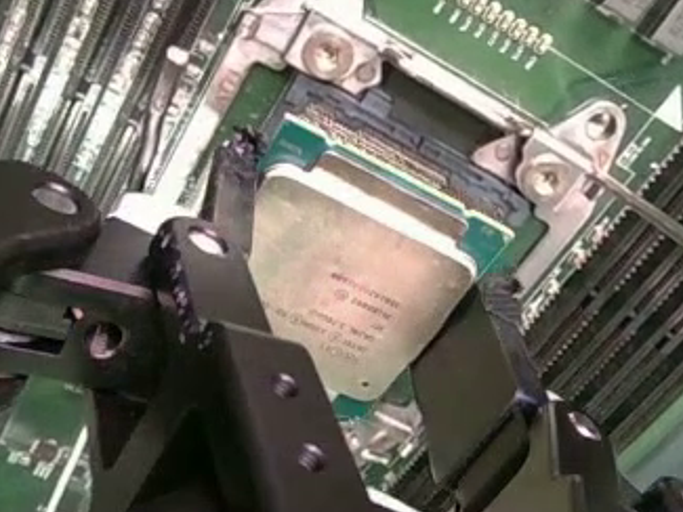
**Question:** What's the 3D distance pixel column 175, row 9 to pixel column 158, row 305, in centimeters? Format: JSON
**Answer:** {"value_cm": 6.2}

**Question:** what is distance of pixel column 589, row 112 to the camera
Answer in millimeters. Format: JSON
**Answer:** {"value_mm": 154}

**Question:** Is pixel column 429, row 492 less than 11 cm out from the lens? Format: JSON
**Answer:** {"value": false}

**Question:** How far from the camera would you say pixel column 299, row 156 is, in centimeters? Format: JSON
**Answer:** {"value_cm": 13.8}

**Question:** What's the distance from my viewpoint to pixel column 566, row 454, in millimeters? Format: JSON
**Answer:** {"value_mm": 112}

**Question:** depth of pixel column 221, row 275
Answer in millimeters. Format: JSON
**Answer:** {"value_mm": 106}

